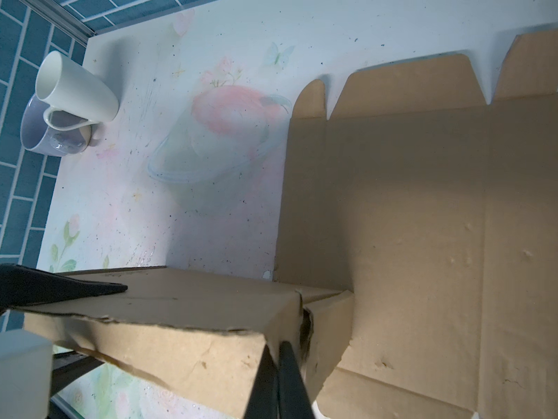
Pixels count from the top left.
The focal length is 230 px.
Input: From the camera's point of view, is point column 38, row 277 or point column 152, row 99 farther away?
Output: point column 152, row 99
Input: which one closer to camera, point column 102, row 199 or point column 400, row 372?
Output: point column 400, row 372
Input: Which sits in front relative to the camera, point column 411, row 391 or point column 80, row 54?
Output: point column 411, row 391
